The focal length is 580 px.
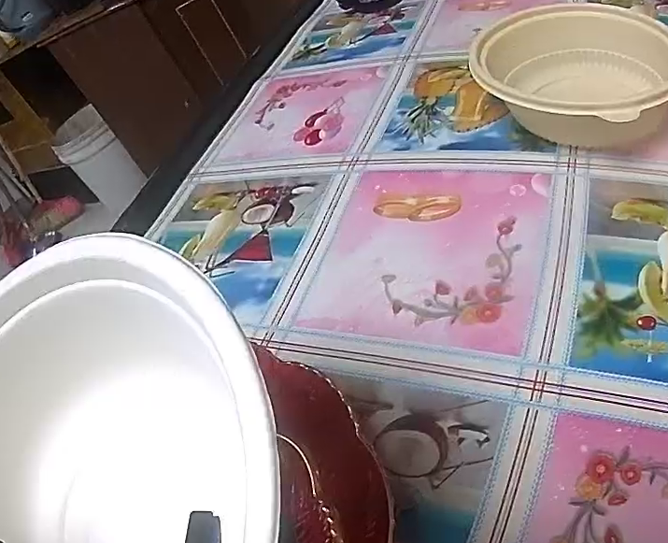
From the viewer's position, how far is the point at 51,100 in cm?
198.4

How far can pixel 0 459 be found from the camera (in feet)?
0.54

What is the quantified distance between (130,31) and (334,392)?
4.995 ft

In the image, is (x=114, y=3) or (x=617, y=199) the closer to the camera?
(x=617, y=199)

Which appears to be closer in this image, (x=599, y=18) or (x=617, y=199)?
(x=617, y=199)

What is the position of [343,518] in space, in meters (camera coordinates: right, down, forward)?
(0.005, 0.084, 0.186)

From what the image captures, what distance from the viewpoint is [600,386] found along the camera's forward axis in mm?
228

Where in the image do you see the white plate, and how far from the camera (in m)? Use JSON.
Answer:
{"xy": [89, 457], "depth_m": 0.166}

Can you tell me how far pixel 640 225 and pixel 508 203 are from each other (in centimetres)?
7.7

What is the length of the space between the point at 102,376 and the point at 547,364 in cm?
18.6

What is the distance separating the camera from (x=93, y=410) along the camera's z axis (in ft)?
0.55

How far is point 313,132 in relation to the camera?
444 mm

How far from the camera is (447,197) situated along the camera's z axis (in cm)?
34.0

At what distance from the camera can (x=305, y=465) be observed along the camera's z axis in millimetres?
202

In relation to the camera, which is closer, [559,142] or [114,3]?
[559,142]

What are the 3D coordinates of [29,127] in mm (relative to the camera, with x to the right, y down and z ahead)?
(-1158, -617, 2002)

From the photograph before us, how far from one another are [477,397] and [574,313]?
6.4 centimetres

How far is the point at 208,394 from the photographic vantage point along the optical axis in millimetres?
148

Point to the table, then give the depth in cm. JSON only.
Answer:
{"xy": [640, 392], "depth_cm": 21.9}
